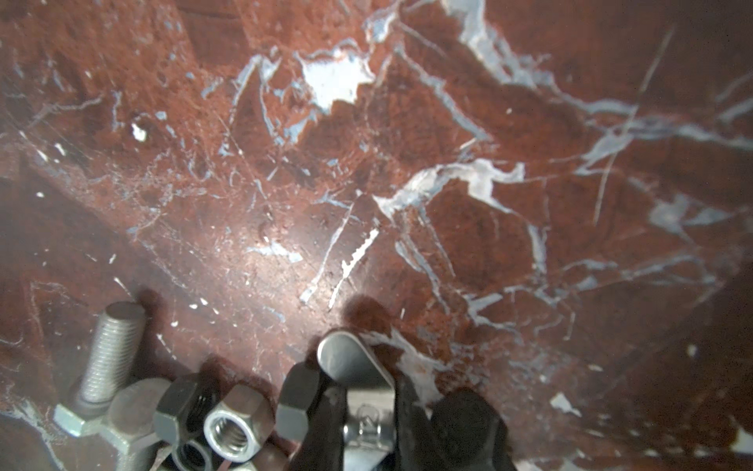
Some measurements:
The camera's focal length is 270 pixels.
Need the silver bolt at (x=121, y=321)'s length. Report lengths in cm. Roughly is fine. I'd say 4 cm.
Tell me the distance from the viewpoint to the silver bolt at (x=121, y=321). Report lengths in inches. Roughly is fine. The depth is 4 in.
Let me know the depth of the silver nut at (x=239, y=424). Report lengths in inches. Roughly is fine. Somewhere near 4 in.
